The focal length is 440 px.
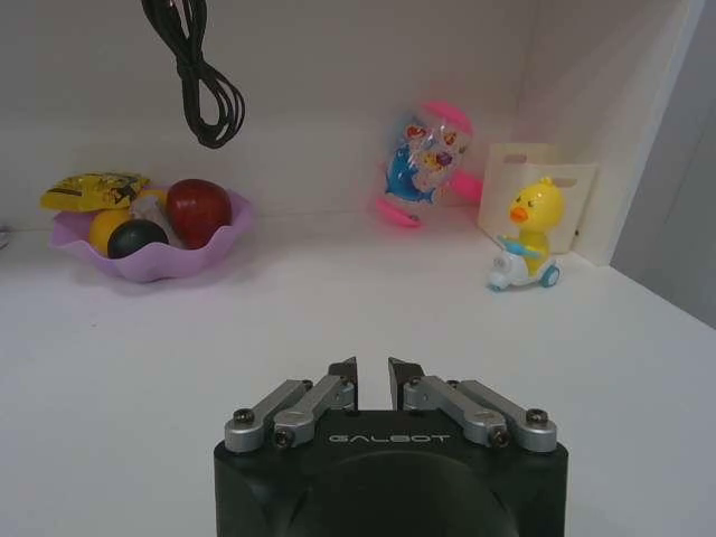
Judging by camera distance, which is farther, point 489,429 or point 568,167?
point 568,167

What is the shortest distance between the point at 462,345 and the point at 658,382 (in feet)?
0.534

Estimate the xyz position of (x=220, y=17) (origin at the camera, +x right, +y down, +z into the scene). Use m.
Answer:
(-0.161, -0.307, 0.523)

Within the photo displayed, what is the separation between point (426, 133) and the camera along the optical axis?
0.572 meters

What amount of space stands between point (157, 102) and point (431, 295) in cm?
41.7

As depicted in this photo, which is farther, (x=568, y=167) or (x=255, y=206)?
(x=255, y=206)

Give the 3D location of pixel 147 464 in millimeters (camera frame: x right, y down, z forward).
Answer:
(-133, 125, 278)

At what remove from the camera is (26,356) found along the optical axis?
0.362 metres

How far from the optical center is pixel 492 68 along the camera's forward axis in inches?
25.24

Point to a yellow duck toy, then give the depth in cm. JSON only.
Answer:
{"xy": [526, 237], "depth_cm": 47.5}

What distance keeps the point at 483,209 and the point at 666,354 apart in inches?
11.89

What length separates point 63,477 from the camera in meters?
0.268

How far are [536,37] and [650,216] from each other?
500mm

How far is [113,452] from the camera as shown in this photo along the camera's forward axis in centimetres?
28.5

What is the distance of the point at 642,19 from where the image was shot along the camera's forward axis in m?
0.465

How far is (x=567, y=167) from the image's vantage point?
1.684 feet

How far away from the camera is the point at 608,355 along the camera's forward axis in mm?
395

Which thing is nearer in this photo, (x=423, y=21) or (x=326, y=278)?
(x=326, y=278)
